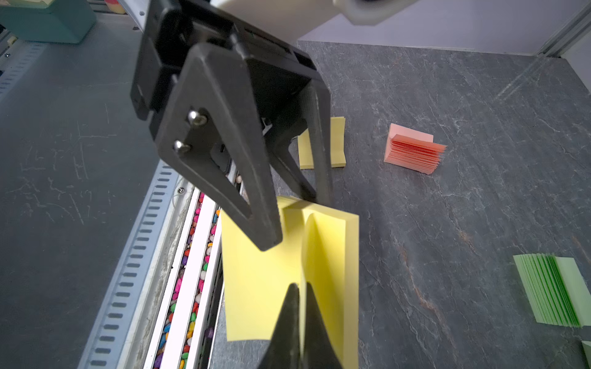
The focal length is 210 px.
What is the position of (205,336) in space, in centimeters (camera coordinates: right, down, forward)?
(-11.3, 18.1, 25.4)

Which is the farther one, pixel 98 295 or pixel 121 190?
pixel 121 190

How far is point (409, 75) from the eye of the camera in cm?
44.5

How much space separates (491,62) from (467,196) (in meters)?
0.35

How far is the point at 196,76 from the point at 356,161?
0.31 meters

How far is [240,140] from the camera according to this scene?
3.50 inches

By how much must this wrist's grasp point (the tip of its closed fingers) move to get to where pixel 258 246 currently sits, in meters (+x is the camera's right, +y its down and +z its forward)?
(-0.021, -0.018, 0.012)

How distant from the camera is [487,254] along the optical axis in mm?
297

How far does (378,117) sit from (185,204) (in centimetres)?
36.7

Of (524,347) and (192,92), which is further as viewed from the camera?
(524,347)

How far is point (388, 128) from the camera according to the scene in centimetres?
38.6

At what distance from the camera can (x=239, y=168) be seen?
0.312ft

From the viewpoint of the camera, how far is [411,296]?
272 millimetres

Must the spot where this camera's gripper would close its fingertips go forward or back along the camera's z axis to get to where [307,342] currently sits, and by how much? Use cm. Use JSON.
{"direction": "back", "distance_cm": 3.2}

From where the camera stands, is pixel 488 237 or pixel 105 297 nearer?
pixel 105 297

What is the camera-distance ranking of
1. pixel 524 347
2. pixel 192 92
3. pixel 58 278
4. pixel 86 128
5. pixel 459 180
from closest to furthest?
pixel 192 92 < pixel 524 347 < pixel 58 278 < pixel 459 180 < pixel 86 128

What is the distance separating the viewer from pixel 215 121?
0.294 ft

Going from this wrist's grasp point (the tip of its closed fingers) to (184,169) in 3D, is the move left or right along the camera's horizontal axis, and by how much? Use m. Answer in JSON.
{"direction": "left", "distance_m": 0.058}

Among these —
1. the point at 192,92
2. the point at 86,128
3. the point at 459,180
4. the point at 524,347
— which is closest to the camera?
the point at 192,92

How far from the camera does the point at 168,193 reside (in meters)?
0.33

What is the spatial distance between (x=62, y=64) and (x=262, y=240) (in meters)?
0.64

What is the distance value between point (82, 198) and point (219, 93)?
0.39m

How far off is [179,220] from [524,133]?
623mm

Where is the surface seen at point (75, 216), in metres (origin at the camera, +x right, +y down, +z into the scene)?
(-0.332, 0.052, 0.309)

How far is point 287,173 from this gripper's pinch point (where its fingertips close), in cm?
7.9

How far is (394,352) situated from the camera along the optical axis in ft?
0.81

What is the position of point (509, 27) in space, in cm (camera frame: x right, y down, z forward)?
(50.4, -33.7, 48.9)
